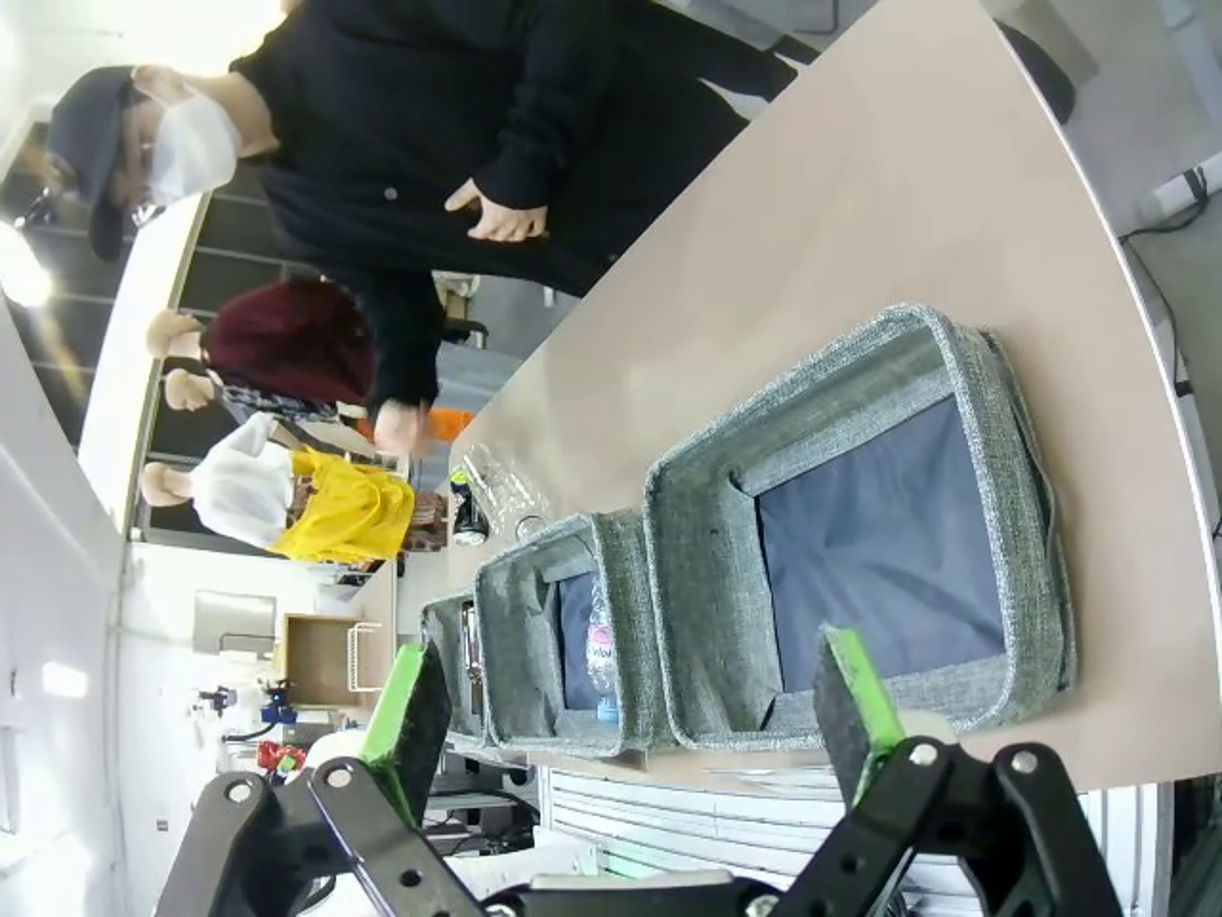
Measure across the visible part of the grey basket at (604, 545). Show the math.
Physical size ≈ 22.9 cm
Edges: (550, 525), (584, 756)
Size in pixels = √((584 - 550)² + (756 - 525)²) = 233 px
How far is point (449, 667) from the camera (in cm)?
112.8
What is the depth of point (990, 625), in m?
0.36
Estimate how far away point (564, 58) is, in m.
0.65
